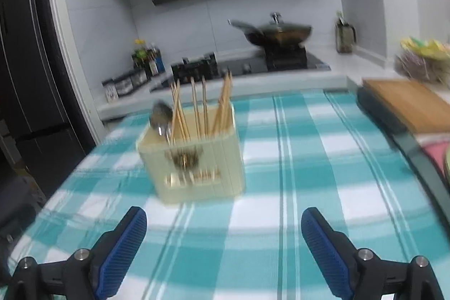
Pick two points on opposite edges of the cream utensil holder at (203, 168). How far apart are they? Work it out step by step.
Physical size: about 15.4 cm
Opposite edges: (143, 162), (240, 147)
Size in the image = sqrt((240 - 143)^2 + (162 - 147)^2) = 98 px
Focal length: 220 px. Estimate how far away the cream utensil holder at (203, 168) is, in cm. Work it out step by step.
Distance from the camera = focal length * physical size / size in the image = 220 * 15.4 / 98 = 34.6 cm
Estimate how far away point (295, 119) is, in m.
0.574
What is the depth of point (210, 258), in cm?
28.1
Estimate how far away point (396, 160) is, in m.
0.348
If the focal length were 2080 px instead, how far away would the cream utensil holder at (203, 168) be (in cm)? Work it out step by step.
Distance from the camera = focal length * physical size / size in the image = 2080 * 15.4 / 98 = 326.9 cm
